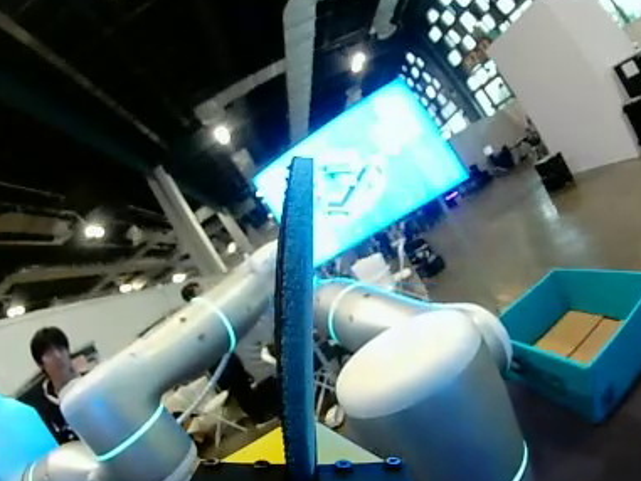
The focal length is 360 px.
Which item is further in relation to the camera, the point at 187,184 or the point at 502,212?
the point at 187,184

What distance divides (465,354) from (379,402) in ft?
0.169

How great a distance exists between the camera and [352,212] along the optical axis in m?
1.890

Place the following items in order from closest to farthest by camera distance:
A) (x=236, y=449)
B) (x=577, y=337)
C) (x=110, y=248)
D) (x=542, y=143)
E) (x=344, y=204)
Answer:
(x=577, y=337)
(x=344, y=204)
(x=236, y=449)
(x=542, y=143)
(x=110, y=248)

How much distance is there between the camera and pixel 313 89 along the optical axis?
7.072 m

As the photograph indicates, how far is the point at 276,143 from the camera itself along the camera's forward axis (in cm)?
764.5

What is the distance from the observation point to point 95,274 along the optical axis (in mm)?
5643

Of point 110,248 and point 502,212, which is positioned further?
point 110,248

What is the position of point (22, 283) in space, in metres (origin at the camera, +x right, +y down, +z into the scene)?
(-5.009, 0.494, 4.408)

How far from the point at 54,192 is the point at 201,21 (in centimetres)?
373.9

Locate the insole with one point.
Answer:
(298, 322)

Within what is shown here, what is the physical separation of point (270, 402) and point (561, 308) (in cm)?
308.1

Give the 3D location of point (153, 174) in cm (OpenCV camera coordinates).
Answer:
(-313.5, -136.2, 619.1)

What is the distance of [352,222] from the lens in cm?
189.7

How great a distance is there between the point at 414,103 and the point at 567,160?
4.844m

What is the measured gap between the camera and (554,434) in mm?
487

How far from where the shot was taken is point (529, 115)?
16.958 ft

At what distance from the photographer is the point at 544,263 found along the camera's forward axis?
292.9 cm
